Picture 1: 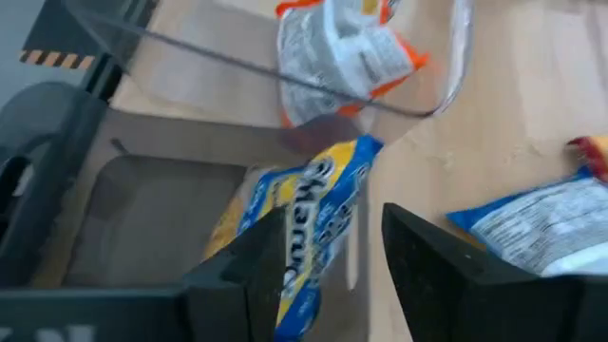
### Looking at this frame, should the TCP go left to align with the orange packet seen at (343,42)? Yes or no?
no

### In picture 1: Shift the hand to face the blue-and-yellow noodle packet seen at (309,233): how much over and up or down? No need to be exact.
7 millimetres left and 18 millimetres down in the gripper's own frame.

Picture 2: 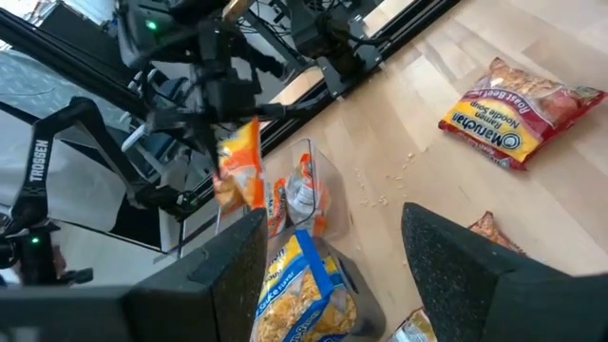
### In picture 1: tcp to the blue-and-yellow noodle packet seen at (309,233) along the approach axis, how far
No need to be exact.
21 millimetres ahead.

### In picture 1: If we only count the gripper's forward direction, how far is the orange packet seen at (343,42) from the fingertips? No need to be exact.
About 136 millimetres.

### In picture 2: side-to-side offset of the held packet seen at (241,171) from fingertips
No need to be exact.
87 millimetres left, approximately.

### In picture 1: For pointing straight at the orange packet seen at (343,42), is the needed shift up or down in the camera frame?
Up, in its own frame.

